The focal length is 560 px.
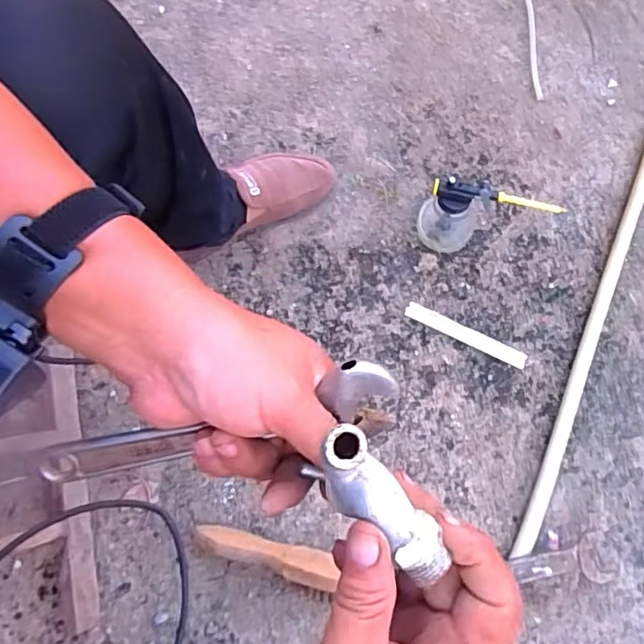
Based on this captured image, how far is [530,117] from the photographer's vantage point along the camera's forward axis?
78.6cm

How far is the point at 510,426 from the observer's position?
2.385 ft

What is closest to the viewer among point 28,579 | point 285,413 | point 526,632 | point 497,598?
point 497,598

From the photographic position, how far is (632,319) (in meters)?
0.723

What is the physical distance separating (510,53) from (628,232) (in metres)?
0.333

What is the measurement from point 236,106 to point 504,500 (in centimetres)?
68.0

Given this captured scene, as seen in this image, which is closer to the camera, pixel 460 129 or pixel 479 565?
pixel 479 565

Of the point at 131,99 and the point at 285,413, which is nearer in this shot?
the point at 285,413

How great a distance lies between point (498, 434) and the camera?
0.729 meters

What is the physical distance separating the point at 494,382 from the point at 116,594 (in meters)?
0.516

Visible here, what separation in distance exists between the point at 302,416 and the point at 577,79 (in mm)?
754

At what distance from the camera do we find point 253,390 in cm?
28.9

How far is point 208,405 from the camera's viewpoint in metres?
0.296

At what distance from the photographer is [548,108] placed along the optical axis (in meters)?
0.780

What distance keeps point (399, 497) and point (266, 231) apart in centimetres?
61.0

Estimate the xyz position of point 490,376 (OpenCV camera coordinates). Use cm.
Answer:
(22.7, 7.1, 74.4)

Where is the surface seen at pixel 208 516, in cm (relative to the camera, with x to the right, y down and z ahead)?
(-12.8, 22.6, 74.7)

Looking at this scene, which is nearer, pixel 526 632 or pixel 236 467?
pixel 236 467

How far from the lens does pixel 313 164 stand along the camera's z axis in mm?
796

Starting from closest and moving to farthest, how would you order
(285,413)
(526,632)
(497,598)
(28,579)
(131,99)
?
(497,598) < (285,413) < (131,99) < (526,632) < (28,579)

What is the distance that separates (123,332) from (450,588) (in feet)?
0.642

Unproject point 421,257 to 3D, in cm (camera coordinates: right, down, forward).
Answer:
(14.4, -9.3, 78.1)

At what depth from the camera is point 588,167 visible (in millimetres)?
763
